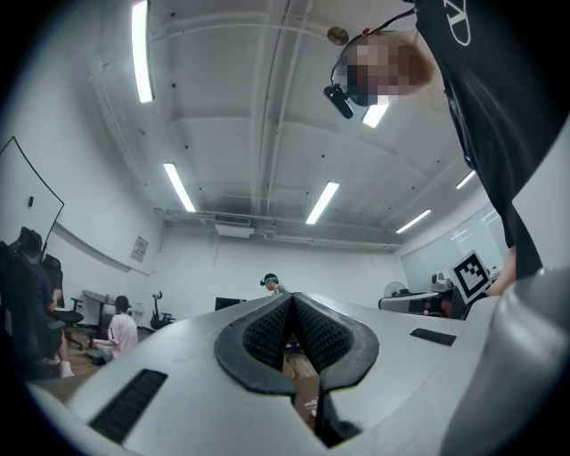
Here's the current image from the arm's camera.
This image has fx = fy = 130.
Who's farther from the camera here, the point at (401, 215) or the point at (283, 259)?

The point at (401, 215).

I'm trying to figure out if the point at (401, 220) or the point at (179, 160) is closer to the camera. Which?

The point at (179, 160).

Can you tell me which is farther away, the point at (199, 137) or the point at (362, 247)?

The point at (362, 247).

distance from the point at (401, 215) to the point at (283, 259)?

4.76 m.

